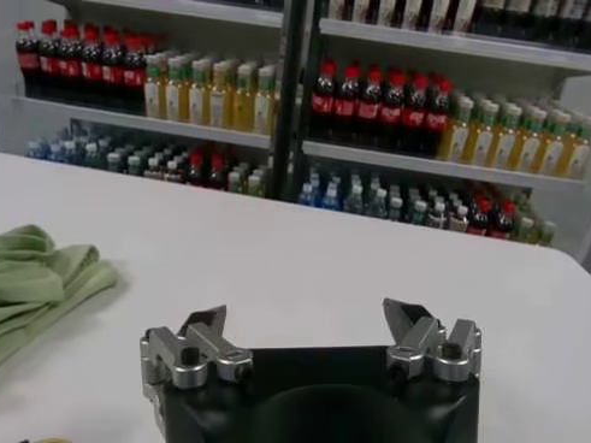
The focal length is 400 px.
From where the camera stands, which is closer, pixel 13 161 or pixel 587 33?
pixel 13 161

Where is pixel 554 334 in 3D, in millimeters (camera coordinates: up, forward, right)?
(-114, 394, 262)

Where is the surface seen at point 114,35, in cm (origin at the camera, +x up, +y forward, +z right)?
(59.7, 126.3, -58.0)

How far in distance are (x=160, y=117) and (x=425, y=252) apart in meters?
1.08

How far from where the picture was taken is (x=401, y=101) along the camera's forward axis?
122.1 centimetres

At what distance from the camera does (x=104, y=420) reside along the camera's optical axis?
0.26 m

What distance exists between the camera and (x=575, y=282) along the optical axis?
0.49 meters

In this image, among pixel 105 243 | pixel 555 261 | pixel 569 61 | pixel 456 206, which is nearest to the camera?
pixel 105 243

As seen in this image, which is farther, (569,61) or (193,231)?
(569,61)

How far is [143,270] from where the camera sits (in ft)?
1.33

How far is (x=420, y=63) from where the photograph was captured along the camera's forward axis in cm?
143.7

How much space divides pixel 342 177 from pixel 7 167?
1.09 m

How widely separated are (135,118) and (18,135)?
0.53 m

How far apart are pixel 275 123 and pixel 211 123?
0.25m

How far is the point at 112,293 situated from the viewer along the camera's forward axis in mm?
368

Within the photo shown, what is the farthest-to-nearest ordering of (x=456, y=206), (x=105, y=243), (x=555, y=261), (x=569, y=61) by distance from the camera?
1. (x=456, y=206)
2. (x=569, y=61)
3. (x=555, y=261)
4. (x=105, y=243)

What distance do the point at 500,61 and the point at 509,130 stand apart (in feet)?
1.26

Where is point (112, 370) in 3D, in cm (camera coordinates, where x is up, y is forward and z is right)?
(-11.1, 29.4, -13.7)

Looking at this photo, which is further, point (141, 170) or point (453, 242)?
point (141, 170)

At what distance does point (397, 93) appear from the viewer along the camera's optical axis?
121.6 centimetres

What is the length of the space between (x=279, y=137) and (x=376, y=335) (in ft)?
2.96

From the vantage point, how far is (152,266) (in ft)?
1.35

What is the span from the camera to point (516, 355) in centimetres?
35.9
